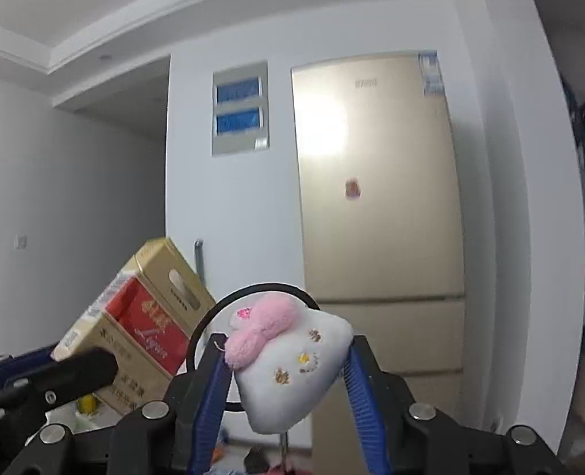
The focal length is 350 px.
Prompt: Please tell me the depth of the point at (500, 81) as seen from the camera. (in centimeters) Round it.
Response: About 108 cm

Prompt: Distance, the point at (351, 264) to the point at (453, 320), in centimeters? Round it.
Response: About 37 cm

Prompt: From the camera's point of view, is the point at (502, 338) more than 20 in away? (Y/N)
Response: Y

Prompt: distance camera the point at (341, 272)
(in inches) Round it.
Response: About 44 in

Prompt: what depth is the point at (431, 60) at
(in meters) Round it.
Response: About 1.02 m

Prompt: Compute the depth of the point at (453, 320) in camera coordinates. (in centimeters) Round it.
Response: About 100 cm

